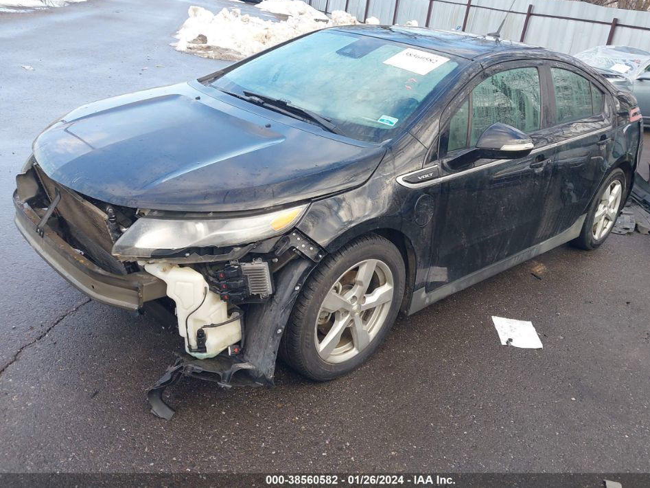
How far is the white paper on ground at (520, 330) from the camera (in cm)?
373.6
